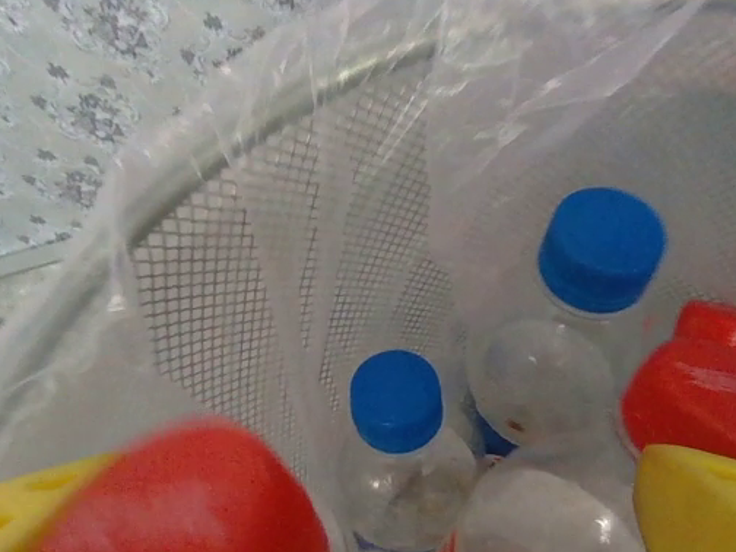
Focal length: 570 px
Q: How deep is the blue-capped bottle at x=605, y=260 relative to the fingertips, in the gripper's pointing direction?
A: Counting only the direction the gripper points, the blue-capped bottle at x=605, y=260 is ahead of the jaw tips by 59 millimetres.
Q: what's the forward distance to the red cap at x=719, y=323 from the fingertips along the gripper's pointing direction
A: Ignoring sideways offset, the red cap at x=719, y=323 is ahead of the fingertips along the approach axis by 92 millimetres.
Q: If the jaws kept going straight ahead, would they pass within 31 millimetres of the blue-capped bottle at x=605, y=260? Yes or no?
A: No.
Q: Is the red cap at x=719, y=323 on the gripper's right or left side?
A: To grasp the red cap at x=719, y=323, the jaws have to slide right.
